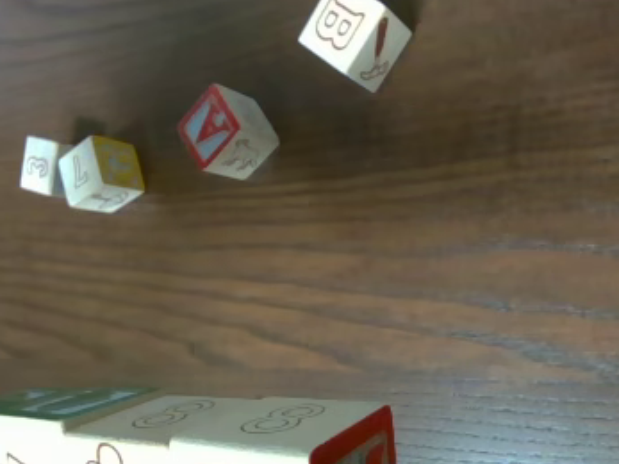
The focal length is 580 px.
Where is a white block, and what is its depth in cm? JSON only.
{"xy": [102, 175], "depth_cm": 30.6}
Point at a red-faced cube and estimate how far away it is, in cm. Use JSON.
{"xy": [229, 136], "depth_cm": 26.3}
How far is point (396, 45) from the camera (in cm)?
24.7
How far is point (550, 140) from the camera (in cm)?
22.6
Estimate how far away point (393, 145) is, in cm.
25.7
